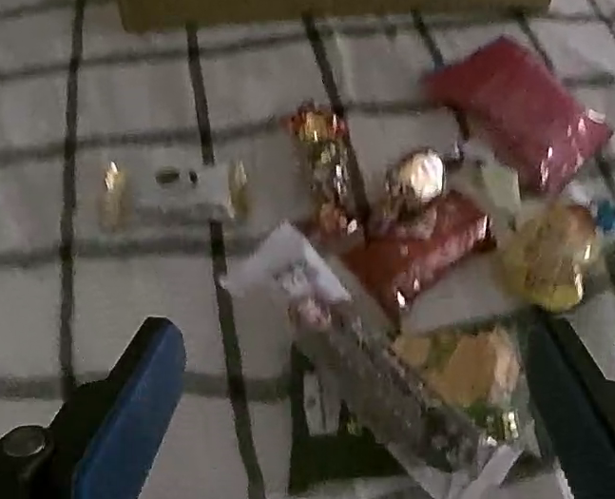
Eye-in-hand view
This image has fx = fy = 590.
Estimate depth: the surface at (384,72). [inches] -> 10.2 inches
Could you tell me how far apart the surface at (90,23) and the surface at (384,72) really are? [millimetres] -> 154 millimetres
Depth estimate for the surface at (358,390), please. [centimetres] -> 16.7 centimetres
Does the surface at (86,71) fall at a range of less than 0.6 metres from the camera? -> Yes
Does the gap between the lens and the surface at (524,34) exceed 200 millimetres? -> Yes
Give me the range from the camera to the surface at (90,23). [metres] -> 0.272 metres
